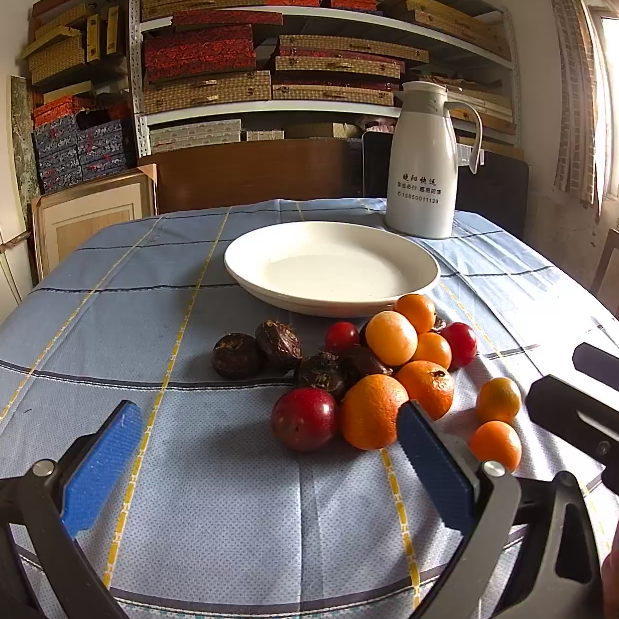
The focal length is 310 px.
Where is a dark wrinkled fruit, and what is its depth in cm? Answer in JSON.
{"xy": [237, 357], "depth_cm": 23.6}
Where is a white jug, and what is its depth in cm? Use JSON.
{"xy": [423, 160], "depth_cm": 44.1}
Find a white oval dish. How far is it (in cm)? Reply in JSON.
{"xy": [310, 266], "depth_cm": 39.5}
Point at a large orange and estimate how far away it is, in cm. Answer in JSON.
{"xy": [368, 409], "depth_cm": 16.2}
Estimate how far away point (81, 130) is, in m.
1.072
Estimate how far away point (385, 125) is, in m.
1.140
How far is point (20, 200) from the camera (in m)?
1.039
